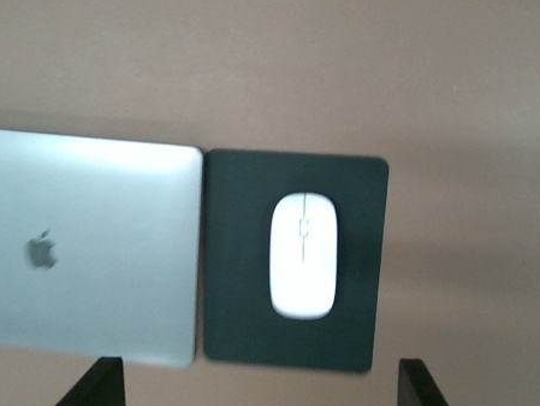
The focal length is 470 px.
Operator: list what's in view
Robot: laptop, mouse, mouse pad, gripper tips
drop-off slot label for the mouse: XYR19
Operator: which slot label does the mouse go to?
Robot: XYR19
Operator: Tell me how much farther the gripper must advance to line up with the closed laptop at x=46, y=249. Give it in mm. Format: JSON
Robot: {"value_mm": 272}
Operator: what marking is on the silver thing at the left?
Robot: It has a dark apple-shaped logo with a bite taken out.
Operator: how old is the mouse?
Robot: can't tell from a photo
Operator: how much to nudge the hand left or right for the closed laptop at x=46, y=249
Give it in mm. Format: JSON Use signs: + is right.
Robot: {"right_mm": -219}
